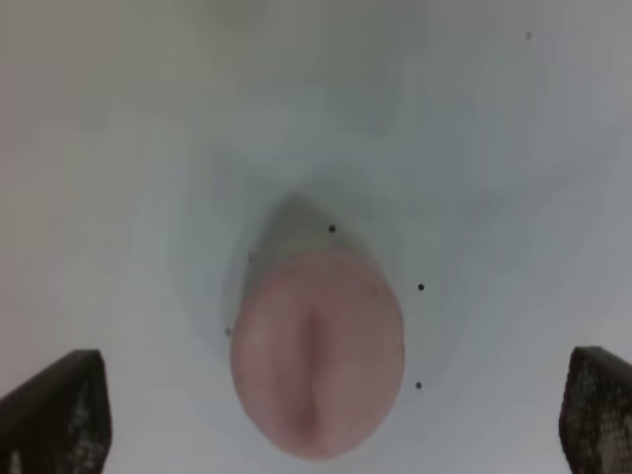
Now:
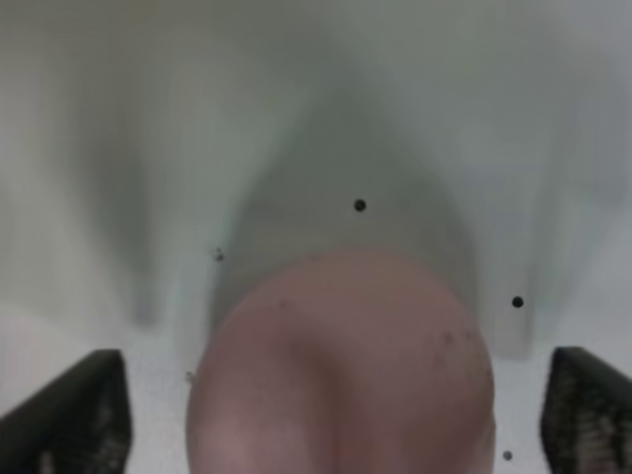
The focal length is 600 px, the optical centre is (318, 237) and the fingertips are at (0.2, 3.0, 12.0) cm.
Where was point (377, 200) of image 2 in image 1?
[342, 226]
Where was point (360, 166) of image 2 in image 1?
[333, 206]
